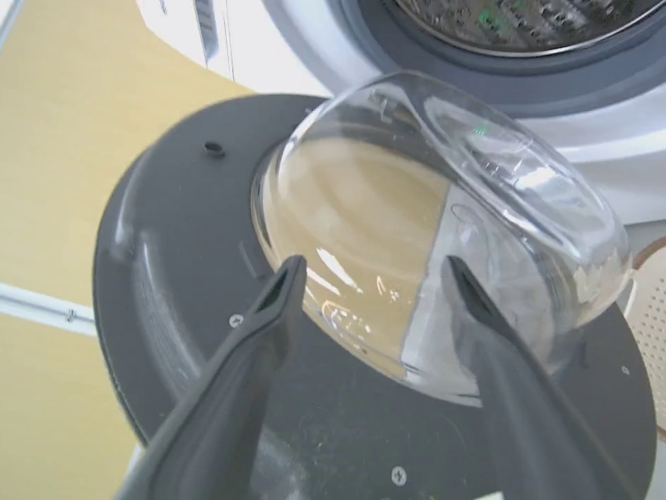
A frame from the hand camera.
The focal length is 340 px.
the spot at pixel x=648, y=137 z distance from camera = 345 mm
depth to the spot at pixel x=284, y=80 = 470 mm
viewer distance to the spot at pixel x=465, y=55 = 438 mm
real distance the spot at pixel x=284, y=80 to the spot at pixel x=607, y=97 = 390 mm
the spot at pixel x=607, y=97 distance from viewpoint = 324 mm
depth order the spot at pixel x=434, y=28 vs the spot at pixel x=597, y=135 - farther = the spot at pixel x=434, y=28
